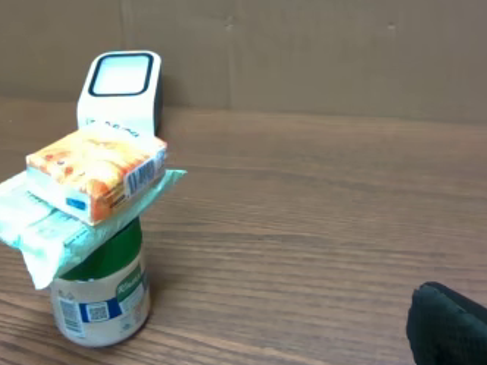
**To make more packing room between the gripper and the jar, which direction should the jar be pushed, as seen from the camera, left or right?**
left

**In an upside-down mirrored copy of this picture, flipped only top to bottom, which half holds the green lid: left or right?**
left

